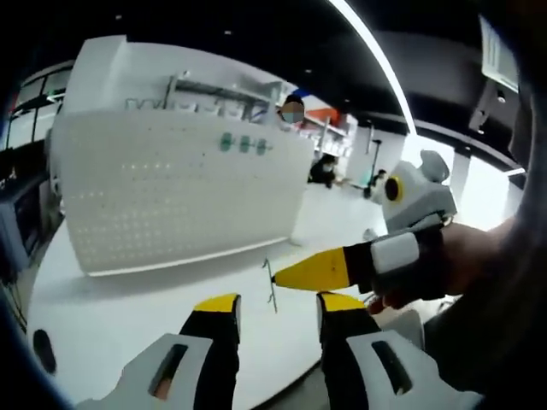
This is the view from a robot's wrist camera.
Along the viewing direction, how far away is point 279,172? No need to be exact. From the lens, point 279,172 is about 21 in away.
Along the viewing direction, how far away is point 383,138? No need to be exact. From the lens, point 383,138 is about 180 in away.
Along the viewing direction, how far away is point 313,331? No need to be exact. From the lens, point 313,331 is about 12 in away.
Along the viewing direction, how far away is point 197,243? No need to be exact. From the lens, point 197,243 is about 17 in away.
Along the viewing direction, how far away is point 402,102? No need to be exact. From the lens, point 402,102 is about 95 in away.
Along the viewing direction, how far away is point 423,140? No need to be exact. From the lens, point 423,140 is about 146 in away.
